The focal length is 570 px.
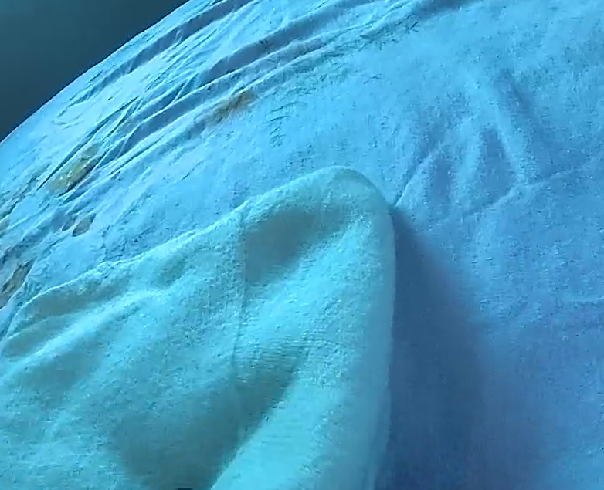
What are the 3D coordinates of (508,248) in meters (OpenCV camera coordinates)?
(0.063, -0.001, 0.171)

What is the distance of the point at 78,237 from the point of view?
1.221ft

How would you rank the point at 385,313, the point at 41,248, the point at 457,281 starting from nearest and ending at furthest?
the point at 385,313 < the point at 457,281 < the point at 41,248

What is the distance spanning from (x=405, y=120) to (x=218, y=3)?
54.1 cm

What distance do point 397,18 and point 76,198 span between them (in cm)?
27.7

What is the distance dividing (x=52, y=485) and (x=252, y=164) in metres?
0.190

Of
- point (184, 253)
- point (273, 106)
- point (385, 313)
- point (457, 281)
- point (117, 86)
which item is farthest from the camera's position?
point (117, 86)

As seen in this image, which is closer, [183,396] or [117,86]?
[183,396]

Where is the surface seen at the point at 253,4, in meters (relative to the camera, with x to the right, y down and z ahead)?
(-0.050, -0.277, 0.614)

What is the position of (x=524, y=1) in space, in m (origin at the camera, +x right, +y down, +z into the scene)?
(0.126, -0.146, 0.296)

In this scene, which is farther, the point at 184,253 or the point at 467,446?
the point at 184,253

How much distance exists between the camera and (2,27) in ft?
5.102

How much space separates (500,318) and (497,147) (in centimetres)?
8.2

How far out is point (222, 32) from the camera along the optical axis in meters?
0.581

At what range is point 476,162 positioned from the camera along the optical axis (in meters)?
0.208

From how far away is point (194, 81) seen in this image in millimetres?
479

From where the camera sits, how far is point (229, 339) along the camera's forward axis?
6.17 inches

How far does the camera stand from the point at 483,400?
13.8cm

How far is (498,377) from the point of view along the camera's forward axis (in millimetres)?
141

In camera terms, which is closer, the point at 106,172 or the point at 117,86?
the point at 106,172

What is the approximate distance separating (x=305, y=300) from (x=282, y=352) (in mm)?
16

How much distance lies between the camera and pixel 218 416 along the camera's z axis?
14.1 centimetres

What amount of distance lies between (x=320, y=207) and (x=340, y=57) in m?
0.206
